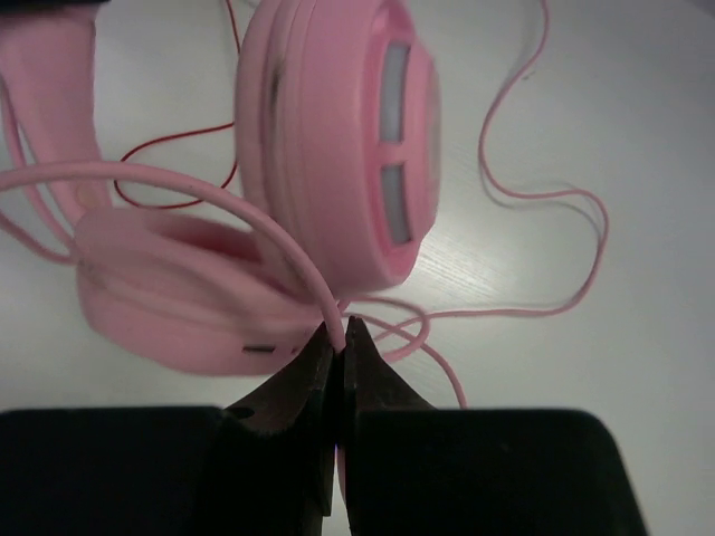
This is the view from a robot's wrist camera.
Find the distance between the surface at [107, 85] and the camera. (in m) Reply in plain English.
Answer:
In camera coordinates, the surface at [107, 85] has a depth of 0.39 m.
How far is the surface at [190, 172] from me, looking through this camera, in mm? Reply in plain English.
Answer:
Measured from the camera, the surface at [190, 172] is 398 mm away.
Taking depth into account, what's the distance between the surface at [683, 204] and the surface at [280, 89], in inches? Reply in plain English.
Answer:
The vector from the surface at [683, 204] to the surface at [280, 89] has a length of 21 in.
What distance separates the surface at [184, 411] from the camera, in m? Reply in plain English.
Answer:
In this image, the depth of the surface at [184, 411] is roughly 0.03 m.
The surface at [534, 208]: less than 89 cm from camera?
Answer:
yes
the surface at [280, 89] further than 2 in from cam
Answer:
yes
